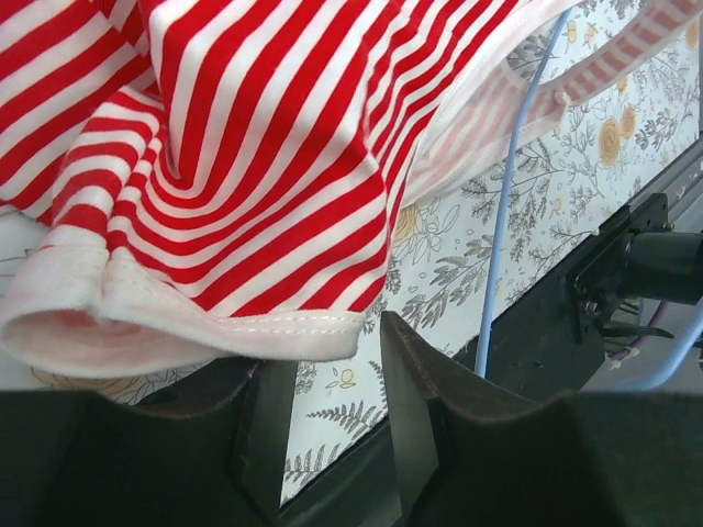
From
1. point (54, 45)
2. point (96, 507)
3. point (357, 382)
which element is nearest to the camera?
point (96, 507)

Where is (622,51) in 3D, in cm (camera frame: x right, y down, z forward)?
(13.9, -10.8, 21.1)

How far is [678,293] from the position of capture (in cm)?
36.0

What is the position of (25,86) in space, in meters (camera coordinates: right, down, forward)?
(-0.092, -0.053, 0.124)

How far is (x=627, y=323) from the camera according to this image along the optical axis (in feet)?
1.397

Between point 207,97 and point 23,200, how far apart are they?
7.2 centimetres

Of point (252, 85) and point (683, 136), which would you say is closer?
point (252, 85)

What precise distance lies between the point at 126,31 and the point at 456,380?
13.8 cm

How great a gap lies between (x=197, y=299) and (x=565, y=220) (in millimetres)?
316

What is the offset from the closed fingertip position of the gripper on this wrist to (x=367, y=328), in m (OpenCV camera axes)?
(0.014, 0.014, 0.077)

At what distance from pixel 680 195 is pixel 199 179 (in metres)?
0.569

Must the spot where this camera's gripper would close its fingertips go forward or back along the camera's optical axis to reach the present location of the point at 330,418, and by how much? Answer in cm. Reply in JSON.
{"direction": "forward", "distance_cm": 6.9}

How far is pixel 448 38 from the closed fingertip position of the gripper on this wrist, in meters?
0.109

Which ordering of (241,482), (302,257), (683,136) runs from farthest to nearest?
(683,136) > (302,257) > (241,482)

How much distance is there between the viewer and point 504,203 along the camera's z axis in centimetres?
27.7

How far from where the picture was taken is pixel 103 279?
9.1cm

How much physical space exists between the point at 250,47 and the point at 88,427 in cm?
9.9

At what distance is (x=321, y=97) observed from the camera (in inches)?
4.34

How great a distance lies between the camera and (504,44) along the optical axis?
0.543 feet

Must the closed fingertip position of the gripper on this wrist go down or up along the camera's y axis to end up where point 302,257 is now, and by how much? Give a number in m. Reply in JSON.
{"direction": "up", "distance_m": 0.020}

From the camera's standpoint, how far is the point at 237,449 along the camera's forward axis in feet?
0.224

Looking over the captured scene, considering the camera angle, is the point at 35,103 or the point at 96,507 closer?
the point at 96,507

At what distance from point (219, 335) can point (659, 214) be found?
49.9 cm

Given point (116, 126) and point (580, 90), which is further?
point (580, 90)

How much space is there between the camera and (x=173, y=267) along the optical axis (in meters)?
0.106

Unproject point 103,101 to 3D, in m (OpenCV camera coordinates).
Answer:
(-0.069, -0.048, 0.123)

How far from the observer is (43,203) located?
13.3 cm
